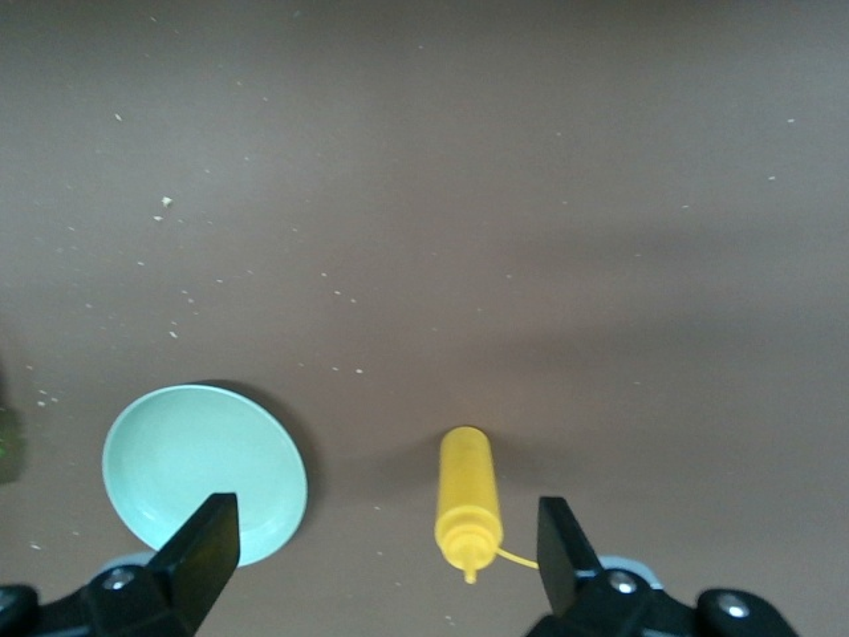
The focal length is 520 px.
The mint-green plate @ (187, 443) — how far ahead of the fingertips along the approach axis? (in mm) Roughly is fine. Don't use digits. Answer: three hundred thirty-six millimetres
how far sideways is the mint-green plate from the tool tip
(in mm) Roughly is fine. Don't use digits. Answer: left: two hundred twenty-five millimetres
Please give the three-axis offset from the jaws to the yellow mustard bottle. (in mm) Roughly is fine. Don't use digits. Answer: right: forty-two millimetres; down: one hundred ten millimetres; forward: one hundred seventy-nine millimetres
